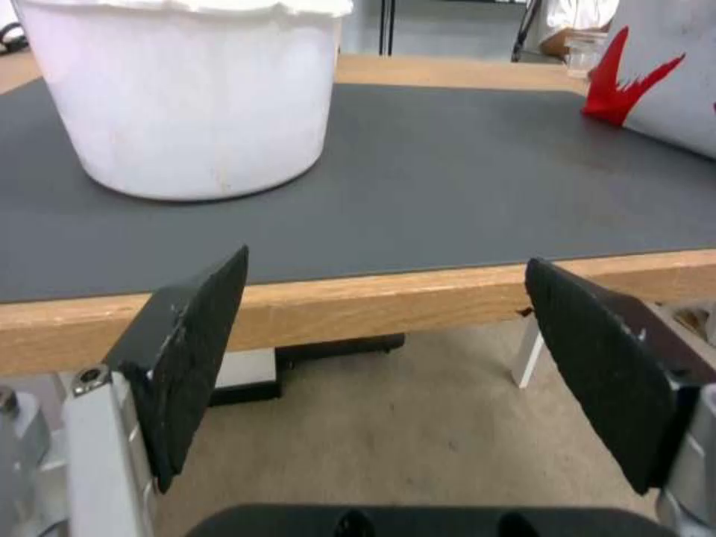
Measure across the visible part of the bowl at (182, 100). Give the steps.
Real size ≈ 19.2 cm
Endpoints: (53, 100), (330, 100)
Apparent size = 330 − 53 = 277 px
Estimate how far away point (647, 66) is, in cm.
42.3
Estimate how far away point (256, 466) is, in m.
0.984
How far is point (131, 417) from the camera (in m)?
0.074
